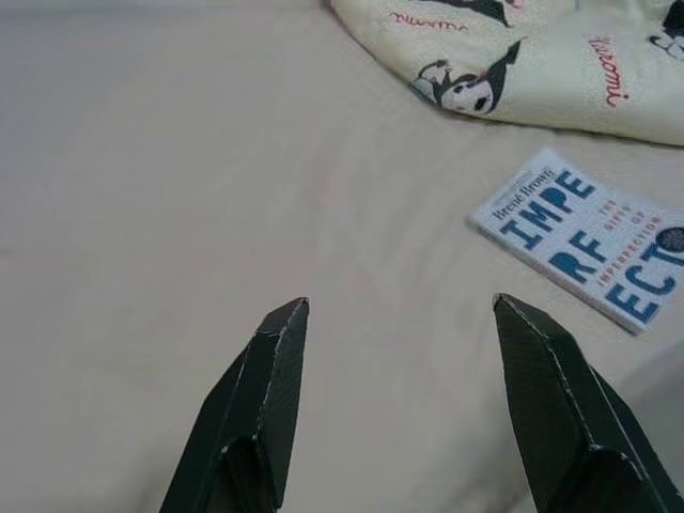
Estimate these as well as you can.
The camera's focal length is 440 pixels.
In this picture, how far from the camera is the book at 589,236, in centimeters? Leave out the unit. 45.3
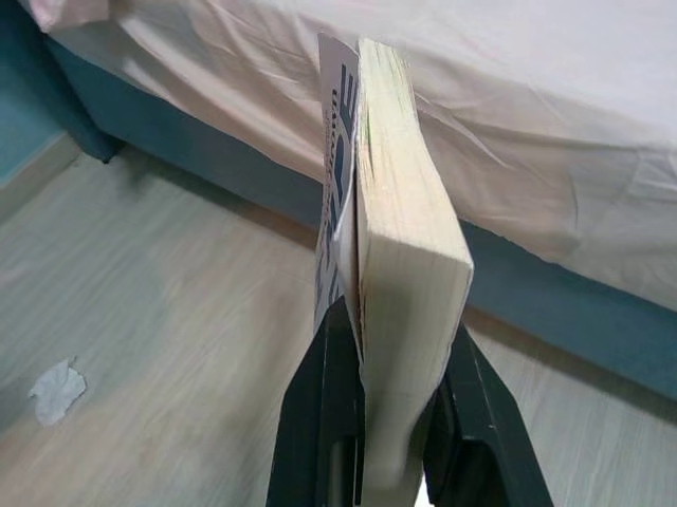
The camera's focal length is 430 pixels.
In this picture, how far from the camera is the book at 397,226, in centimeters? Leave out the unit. 6.5
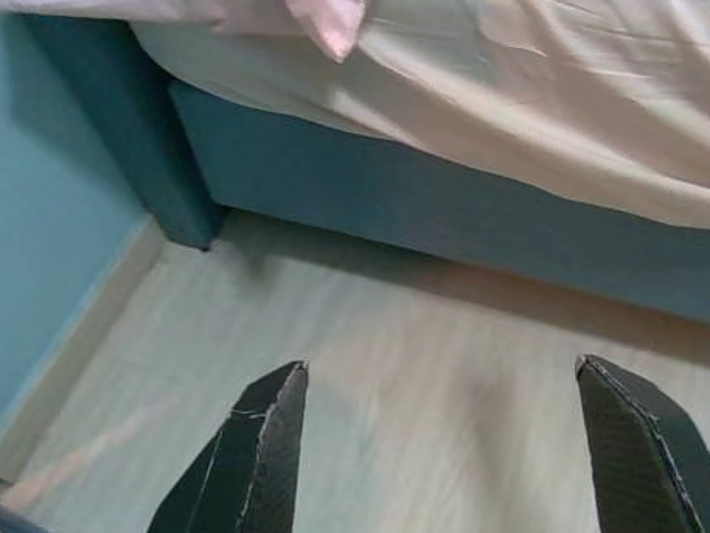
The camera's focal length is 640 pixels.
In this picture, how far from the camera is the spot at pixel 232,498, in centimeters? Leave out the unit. 7.6
